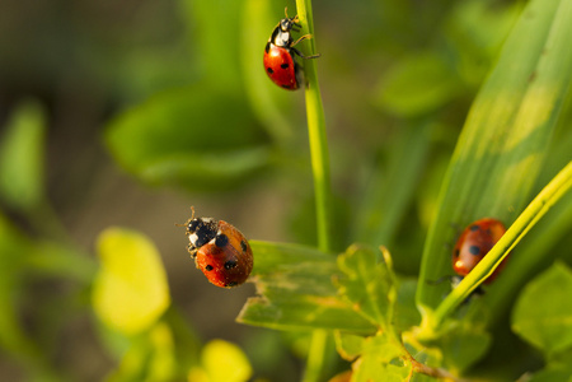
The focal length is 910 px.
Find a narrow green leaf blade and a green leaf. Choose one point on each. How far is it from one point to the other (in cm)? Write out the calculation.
Narrow green leaf blade: pixel (298, 290), depth ≈ 7.8 cm
Green leaf: pixel (190, 140), depth ≈ 11.6 cm
Difference in the image plane ≈ 2.0 cm
Depth difference = 11.6 - 7.8 = 3.8 cm
Straight-line distance = √(difference in the image plane² + depth difference²) = √(2.0² + 3.8²) = 4.3 cm
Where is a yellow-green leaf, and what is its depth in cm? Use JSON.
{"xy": [129, 282], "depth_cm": 9.2}
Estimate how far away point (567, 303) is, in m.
0.08
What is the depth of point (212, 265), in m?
0.08
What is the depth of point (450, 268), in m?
0.08
